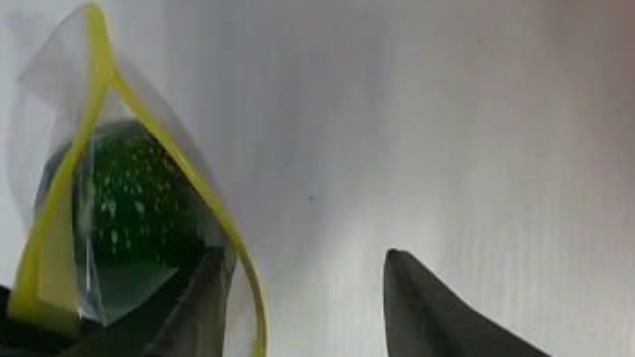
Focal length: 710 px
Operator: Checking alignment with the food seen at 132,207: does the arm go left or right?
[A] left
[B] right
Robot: [A]
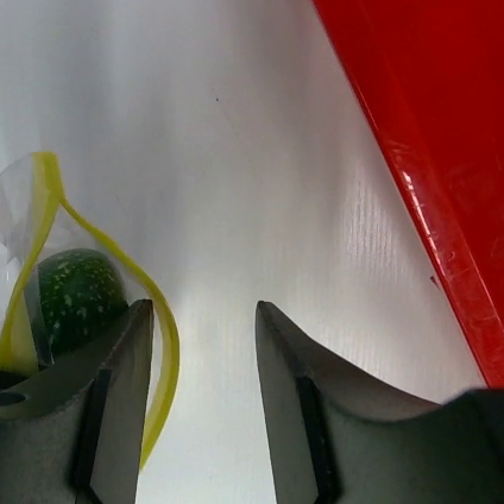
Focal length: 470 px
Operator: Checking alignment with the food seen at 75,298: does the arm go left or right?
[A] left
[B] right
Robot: [A]
